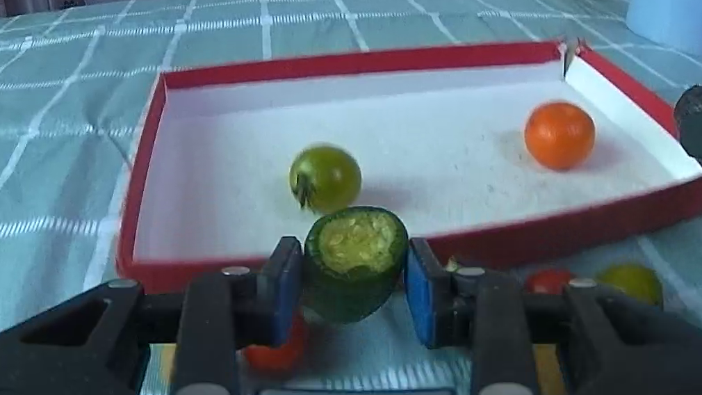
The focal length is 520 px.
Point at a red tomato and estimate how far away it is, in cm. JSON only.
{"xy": [283, 364], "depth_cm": 17.1}
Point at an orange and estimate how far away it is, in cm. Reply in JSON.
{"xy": [561, 129], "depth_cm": 28.2}
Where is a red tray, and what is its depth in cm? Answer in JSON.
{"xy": [429, 123], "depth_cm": 34.0}
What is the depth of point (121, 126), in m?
0.335
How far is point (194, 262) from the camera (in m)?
0.181
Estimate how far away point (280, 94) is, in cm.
35.5
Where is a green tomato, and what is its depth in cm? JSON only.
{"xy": [325, 176], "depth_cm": 24.4}
